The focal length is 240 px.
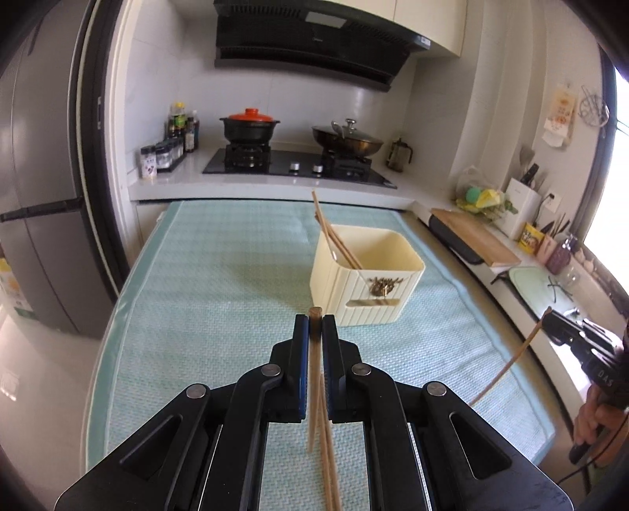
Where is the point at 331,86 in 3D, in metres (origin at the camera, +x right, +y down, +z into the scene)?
(0.096, -0.889, 1.013)

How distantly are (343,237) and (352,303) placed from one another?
0.409ft

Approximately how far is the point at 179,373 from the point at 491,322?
640 millimetres

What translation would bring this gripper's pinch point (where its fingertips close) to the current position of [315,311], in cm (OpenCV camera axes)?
(0.2, -1.0, -1.4)

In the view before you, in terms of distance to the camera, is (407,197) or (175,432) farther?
(407,197)

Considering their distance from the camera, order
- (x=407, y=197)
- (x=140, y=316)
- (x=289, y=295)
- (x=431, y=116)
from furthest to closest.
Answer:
1. (x=431, y=116)
2. (x=407, y=197)
3. (x=289, y=295)
4. (x=140, y=316)

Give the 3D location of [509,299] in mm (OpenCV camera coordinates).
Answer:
(494, 99, 455)

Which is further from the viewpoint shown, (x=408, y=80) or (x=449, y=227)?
(x=408, y=80)

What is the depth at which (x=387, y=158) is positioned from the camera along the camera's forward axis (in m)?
1.300

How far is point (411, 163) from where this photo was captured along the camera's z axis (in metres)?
1.167

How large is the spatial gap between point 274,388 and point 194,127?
1213 millimetres

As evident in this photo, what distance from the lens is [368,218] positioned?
75.8cm

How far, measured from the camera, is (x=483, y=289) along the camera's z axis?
55.6 cm

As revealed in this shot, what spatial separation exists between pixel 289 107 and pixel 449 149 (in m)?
0.798

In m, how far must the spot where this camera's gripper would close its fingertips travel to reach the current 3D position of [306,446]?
0.215

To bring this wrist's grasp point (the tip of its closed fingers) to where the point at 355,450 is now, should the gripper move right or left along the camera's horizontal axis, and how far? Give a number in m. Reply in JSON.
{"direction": "right", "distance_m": 0.054}

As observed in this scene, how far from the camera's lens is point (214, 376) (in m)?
0.286

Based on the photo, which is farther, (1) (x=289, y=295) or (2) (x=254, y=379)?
(1) (x=289, y=295)

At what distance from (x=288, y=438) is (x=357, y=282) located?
230 millimetres

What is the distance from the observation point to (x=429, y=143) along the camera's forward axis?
1016 millimetres

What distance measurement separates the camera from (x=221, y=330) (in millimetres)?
351

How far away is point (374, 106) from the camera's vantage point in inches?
43.82

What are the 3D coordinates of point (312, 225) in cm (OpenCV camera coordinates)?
(0.1, -9.8, 67.3)

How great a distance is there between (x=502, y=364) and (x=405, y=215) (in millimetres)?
634

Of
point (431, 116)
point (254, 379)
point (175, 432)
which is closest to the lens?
point (175, 432)

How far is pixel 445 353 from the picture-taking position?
0.374 metres

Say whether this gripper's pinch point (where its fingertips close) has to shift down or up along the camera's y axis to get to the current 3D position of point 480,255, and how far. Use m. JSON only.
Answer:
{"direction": "up", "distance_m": 0.048}
